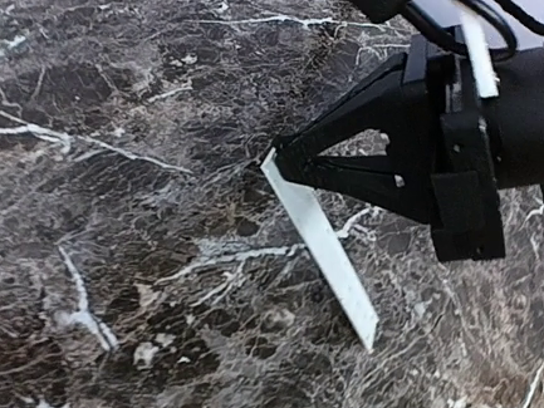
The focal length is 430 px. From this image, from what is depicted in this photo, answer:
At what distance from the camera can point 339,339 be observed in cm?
27.3

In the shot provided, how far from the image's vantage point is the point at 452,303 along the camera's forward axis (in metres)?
0.32

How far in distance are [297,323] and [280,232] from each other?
0.217ft

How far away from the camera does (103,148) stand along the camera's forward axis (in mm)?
289

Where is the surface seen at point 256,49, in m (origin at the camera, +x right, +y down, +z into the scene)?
(-0.016, -0.153, 0.411)

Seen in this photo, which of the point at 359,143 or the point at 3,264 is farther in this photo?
the point at 359,143

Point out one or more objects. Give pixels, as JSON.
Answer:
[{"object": "thin white cover plate", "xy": [323, 249]}]

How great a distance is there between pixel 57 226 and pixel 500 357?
352 mm

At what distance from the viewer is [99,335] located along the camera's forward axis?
22.3cm

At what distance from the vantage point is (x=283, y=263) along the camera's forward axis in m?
0.29

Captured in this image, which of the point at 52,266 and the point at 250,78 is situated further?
the point at 250,78

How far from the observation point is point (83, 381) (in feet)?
0.68

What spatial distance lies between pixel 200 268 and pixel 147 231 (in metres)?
0.04

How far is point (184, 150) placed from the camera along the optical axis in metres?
0.31

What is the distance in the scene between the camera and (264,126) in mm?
355

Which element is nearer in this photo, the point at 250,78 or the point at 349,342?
the point at 349,342

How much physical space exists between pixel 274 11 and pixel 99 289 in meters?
0.37

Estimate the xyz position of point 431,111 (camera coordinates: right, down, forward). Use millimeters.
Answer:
(58, -34, 148)
